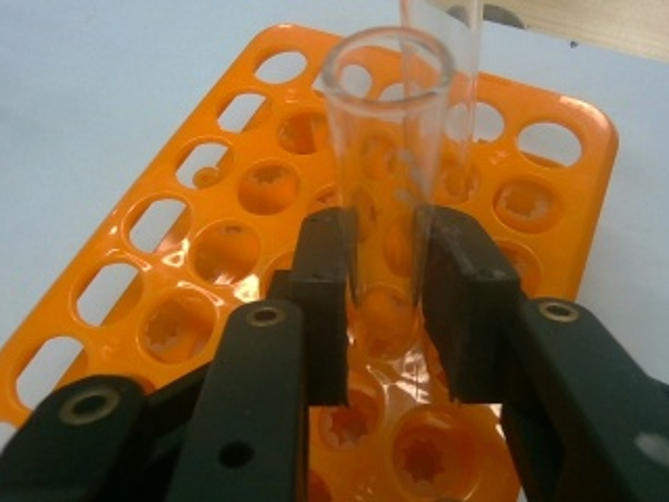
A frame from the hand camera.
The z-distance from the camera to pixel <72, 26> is 0.257 meters.
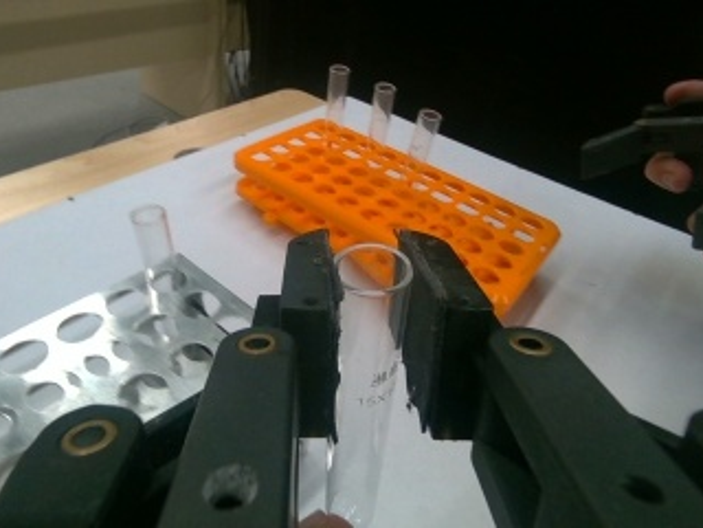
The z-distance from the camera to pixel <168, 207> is 0.396 meters.
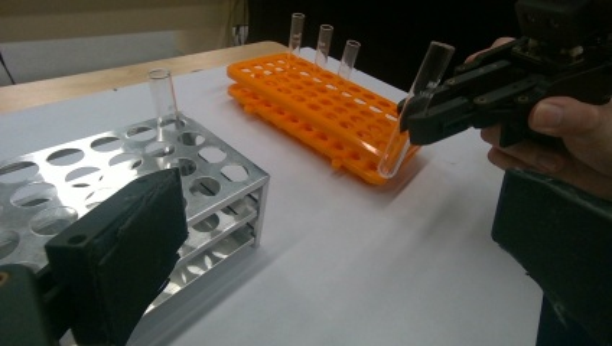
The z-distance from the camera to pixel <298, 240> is 0.266 meters.
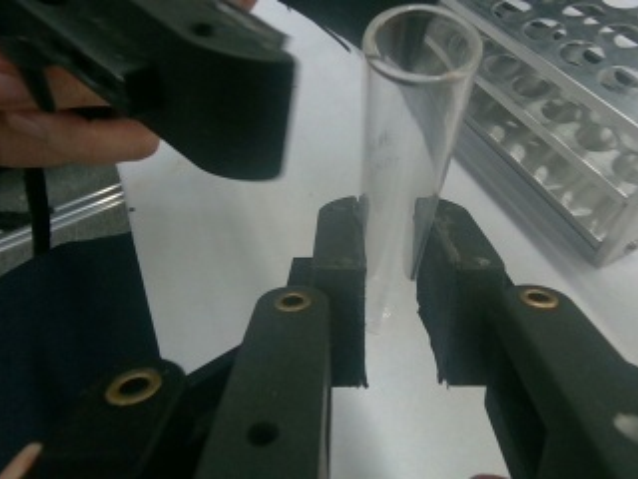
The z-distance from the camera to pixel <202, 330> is 0.215 meters.
